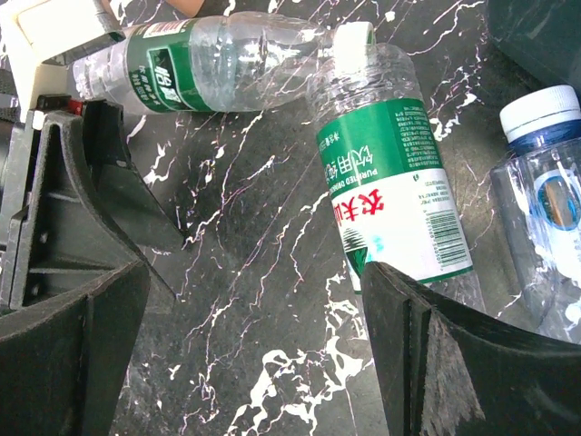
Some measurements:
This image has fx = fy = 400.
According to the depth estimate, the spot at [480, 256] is 233 mm from the camera.
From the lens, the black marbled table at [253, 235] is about 294 mm away.
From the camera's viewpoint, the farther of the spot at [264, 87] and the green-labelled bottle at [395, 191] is the spot at [264, 87].
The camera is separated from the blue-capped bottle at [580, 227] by 204 mm.
